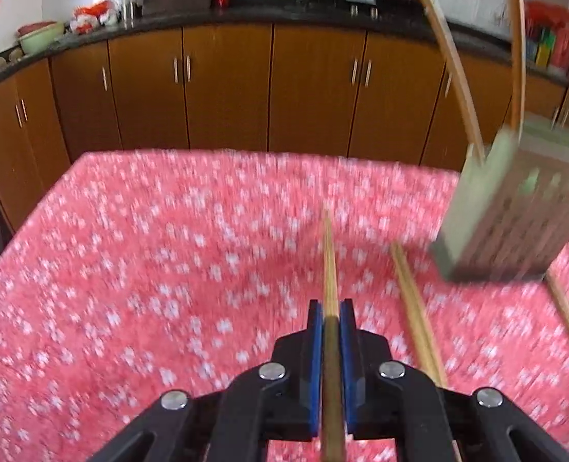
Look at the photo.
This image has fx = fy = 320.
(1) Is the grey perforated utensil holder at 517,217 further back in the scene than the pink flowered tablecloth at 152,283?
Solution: no
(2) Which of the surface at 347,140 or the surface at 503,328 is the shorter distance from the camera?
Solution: the surface at 503,328
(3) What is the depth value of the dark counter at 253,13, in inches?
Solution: approx. 42.4 inches
